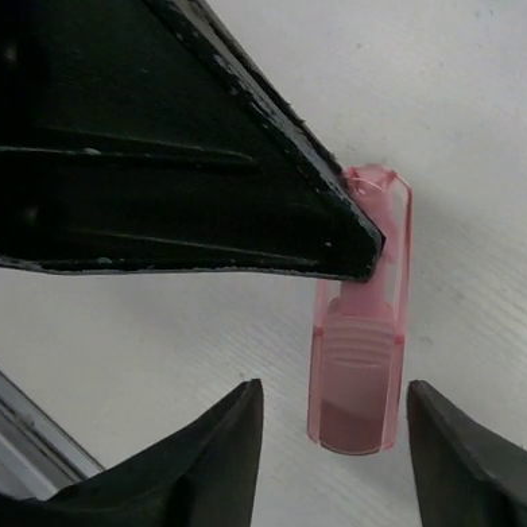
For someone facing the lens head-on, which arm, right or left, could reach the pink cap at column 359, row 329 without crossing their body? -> left
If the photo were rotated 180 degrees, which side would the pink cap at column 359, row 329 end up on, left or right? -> left
